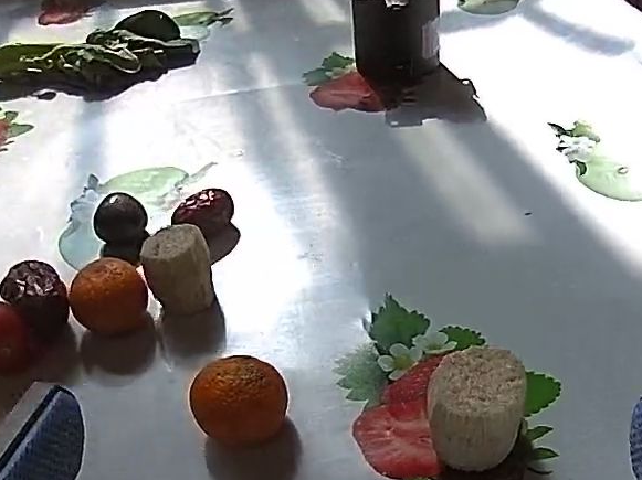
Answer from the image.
I'm trying to tell which is farther from the camera, the small beige chunk at column 178, row 260 or the orange at column 233, row 395.
a. the orange
b. the small beige chunk
Answer:
b.
Hey, how wide's the small beige chunk at column 178, row 260?
a. 5.6 cm
b. 2.8 cm
c. 1.4 cm
d. 0.7 cm
Answer:
b.
Could a parallel gripper set to 2 cm close around the orange at column 233, row 395?
a. Yes
b. No
Answer:
b.
